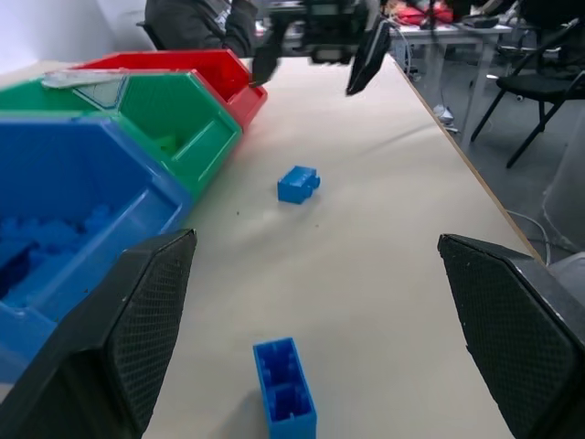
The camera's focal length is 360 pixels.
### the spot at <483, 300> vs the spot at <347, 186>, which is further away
The spot at <347, 186>

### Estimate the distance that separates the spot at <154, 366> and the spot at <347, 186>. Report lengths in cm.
About 24.5 centimeters

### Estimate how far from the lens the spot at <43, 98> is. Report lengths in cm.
About 30.9 centimeters

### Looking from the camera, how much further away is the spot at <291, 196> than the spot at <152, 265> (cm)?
About 20.5 centimeters

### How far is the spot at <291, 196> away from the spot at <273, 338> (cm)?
About 13.0 centimeters

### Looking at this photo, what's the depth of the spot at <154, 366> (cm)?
About 7.1 centimeters

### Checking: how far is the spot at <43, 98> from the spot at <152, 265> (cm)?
About 32.4 centimeters

